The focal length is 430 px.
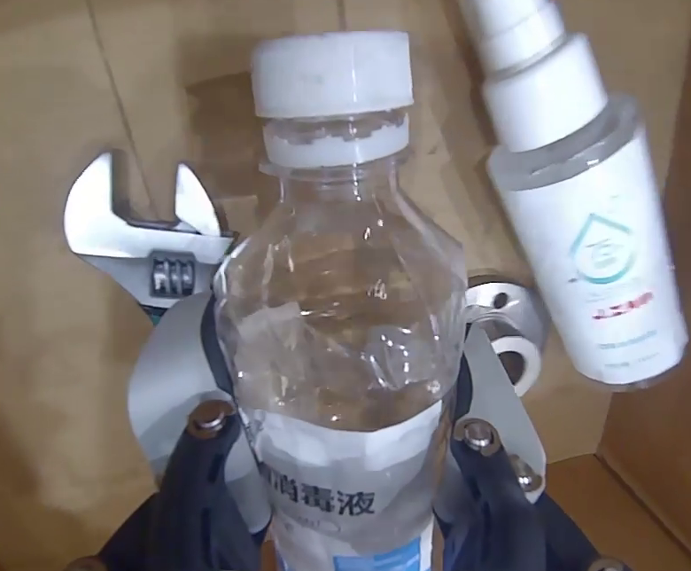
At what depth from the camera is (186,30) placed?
0.385 ft

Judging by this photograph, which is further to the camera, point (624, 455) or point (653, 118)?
point (624, 455)

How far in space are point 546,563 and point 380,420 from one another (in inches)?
1.65

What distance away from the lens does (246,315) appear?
94mm

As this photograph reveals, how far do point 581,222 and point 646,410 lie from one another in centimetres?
11.0

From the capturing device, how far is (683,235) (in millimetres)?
149

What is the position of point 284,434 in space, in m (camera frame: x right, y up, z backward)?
(-0.014, -0.035, -0.096)

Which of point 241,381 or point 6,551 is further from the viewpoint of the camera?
point 6,551

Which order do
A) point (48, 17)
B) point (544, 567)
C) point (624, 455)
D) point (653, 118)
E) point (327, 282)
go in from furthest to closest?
point (624, 455)
point (653, 118)
point (48, 17)
point (327, 282)
point (544, 567)

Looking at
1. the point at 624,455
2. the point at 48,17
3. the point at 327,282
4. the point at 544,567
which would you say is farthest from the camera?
the point at 624,455

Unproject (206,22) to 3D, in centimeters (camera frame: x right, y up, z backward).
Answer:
(-3.7, 6.9, -11.7)

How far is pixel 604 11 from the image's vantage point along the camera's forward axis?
132 mm

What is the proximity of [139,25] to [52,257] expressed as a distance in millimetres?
71

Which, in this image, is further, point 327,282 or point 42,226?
point 42,226

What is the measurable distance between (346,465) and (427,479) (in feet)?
0.075

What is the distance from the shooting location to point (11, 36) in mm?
110

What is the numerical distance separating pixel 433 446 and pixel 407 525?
25mm

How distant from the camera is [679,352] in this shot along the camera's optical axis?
0.143m

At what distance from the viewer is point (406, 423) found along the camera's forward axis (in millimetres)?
94

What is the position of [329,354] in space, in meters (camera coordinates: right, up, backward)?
(-0.003, -0.015, -0.089)

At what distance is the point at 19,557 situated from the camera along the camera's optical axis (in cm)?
16.4

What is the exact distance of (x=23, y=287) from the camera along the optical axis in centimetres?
13.1
